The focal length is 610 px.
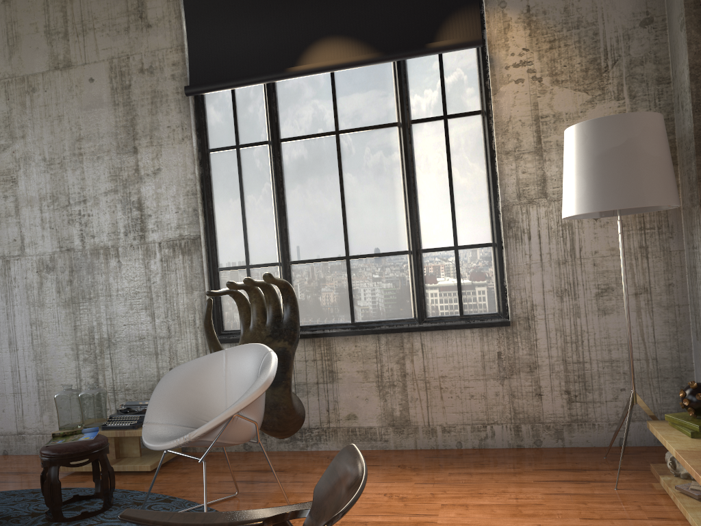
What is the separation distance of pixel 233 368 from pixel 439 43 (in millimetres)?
2826

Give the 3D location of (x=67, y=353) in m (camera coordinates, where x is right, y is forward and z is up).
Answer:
(-2.60, 5.57, -0.65)

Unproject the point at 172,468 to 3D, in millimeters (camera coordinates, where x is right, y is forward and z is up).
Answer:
(-1425, 4867, -1488)

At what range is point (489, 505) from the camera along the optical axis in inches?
140

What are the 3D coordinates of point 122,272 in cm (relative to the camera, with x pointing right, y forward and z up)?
(-203, 541, 9)

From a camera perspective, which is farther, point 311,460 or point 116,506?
point 311,460

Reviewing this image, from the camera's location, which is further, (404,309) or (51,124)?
(51,124)

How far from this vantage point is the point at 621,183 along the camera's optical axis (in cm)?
357

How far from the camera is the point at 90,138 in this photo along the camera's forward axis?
5.45 meters

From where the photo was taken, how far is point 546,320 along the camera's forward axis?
15.0ft

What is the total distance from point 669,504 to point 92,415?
4146 millimetres

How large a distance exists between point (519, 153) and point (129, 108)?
3356mm

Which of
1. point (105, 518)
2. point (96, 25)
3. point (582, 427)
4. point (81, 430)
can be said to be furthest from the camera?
point (96, 25)

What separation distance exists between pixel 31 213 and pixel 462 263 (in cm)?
396

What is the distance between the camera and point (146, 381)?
17.7 feet

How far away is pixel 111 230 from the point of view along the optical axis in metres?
5.42

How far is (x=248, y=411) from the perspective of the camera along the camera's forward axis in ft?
11.4

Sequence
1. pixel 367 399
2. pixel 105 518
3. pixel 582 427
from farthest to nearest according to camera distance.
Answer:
pixel 367 399 → pixel 582 427 → pixel 105 518

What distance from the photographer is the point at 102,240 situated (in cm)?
545

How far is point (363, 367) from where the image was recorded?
4.91 metres

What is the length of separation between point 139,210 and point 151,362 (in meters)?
1.35

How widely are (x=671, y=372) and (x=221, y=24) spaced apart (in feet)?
14.7

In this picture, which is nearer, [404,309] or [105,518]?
[105,518]
